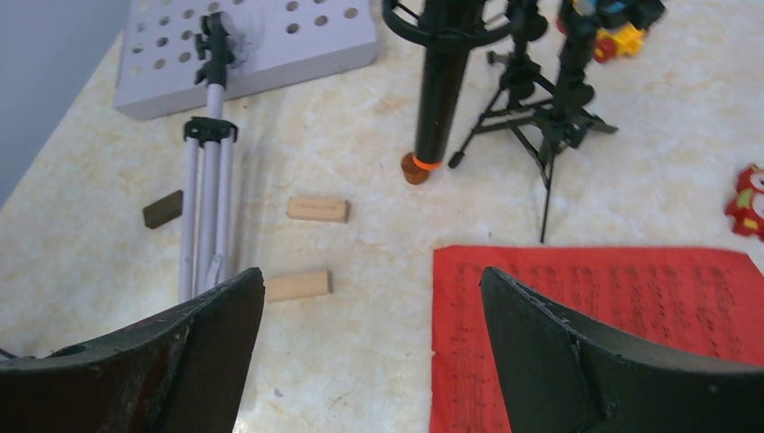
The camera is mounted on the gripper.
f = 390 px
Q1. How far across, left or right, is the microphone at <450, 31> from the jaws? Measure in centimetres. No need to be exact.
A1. Right by 5 cm

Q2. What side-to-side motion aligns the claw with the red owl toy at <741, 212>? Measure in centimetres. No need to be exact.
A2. Right by 35 cm

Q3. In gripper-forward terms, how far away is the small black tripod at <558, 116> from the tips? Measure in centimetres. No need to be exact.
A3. 21 cm

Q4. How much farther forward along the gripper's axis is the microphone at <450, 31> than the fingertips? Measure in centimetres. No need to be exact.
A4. 18 cm

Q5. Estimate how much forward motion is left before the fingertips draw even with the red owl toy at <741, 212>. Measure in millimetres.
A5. 161 mm

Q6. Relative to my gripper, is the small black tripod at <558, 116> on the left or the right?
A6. Right

